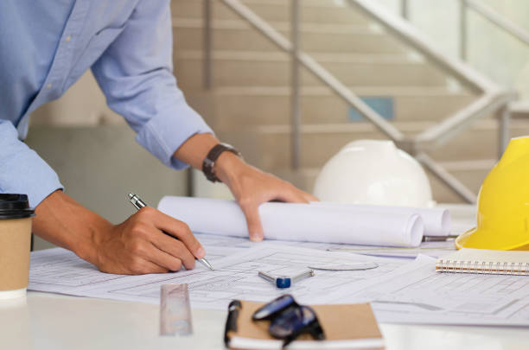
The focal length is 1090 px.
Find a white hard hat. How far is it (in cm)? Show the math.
Pixel: (373, 176)
Edges: (320, 172), (429, 181)
Span in pixels = sqrt((429 - 320)^2 + (181 - 172)^2) = 109 px
Actual span: about 20.1 cm
Depth = focal length * actual span / span in pixels = 1090 * 20.1 / 109 = 201.0 cm
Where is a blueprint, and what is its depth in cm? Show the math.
Pixel: (205, 280)
Edges: (31, 280), (404, 262)
Span in pixels = sqrt((404 - 31)^2 + (280 - 262)^2) = 373 px
Actual span: about 52.4 cm
Depth = focal length * actual span / span in pixels = 1090 * 52.4 / 373 = 153.1 cm
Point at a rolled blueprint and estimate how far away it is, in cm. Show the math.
Pixel: (298, 222)
Edges: (158, 206), (423, 232)
Span in pixels = sqrt((423 - 158)^2 + (232 - 206)^2) = 266 px
Actual span: about 45.0 cm
Depth = focal length * actual span / span in pixels = 1090 * 45.0 / 266 = 184.4 cm
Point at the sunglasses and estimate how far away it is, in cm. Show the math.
Pixel: (289, 320)
Edges: (257, 309), (324, 333)
Span in pixels = sqrt((324 - 257)^2 + (333 - 309)^2) = 71 px
Actual span: about 8.0 cm
Depth = focal length * actual span / span in pixels = 1090 * 8.0 / 71 = 122.8 cm
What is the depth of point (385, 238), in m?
1.780
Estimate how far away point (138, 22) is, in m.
2.103
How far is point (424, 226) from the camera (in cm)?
185.9
